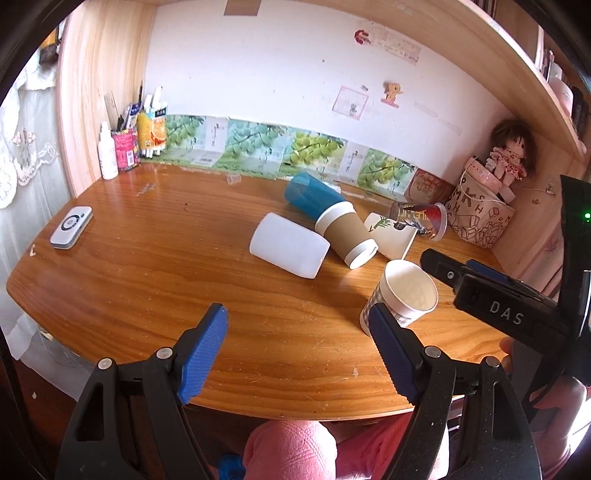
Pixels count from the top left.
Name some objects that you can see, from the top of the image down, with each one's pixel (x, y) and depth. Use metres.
1. pink pen holder: [126, 143], 0.364 m
2. blue plastic cup: [309, 194], 0.380 m
3. beige patterned basket: [475, 213], 0.473 m
4. white paper cup: [393, 243], 0.334 m
5. white plastic cup: [297, 250], 0.270 m
6. white paper cup: [409, 292], 0.236 m

